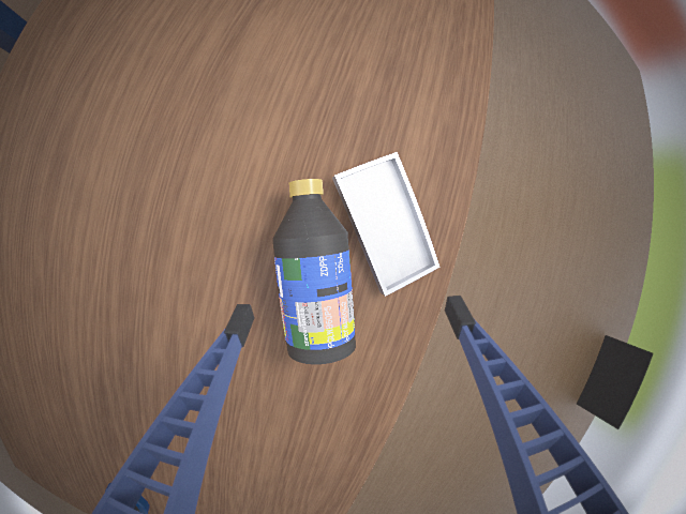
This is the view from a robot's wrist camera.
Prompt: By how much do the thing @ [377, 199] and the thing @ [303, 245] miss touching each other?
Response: 2 cm

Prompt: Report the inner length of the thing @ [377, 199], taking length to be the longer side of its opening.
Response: 13 cm

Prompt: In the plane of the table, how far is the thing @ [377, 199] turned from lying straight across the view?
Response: 66°

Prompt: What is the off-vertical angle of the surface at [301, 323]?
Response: 59°

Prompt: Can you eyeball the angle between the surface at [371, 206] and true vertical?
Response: 90°

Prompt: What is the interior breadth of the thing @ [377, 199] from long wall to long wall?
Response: 6 cm

